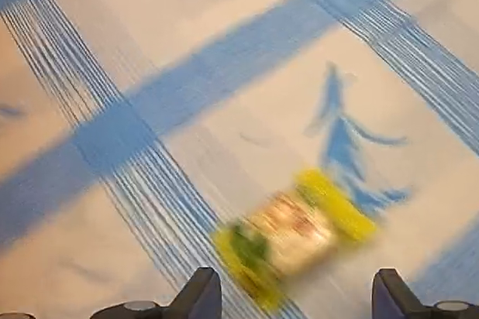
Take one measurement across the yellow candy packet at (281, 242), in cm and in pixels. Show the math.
Physical span: about 4.6 cm
Endpoints: (234, 279), (343, 194)
Apparent span = sqrt((343 - 234)^2 + (279 - 194)^2) = 138 px
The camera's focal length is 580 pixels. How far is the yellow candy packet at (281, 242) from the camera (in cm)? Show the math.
Depth = focal length * physical span / apparent span = 580 * 4.6 / 138 = 19.3 cm
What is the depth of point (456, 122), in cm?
20.9
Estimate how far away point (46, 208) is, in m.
0.193
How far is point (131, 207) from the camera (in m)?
0.193
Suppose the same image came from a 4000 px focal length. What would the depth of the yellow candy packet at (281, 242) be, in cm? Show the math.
Depth = focal length * physical span / apparent span = 4000 * 4.6 / 138 = 133.3 cm
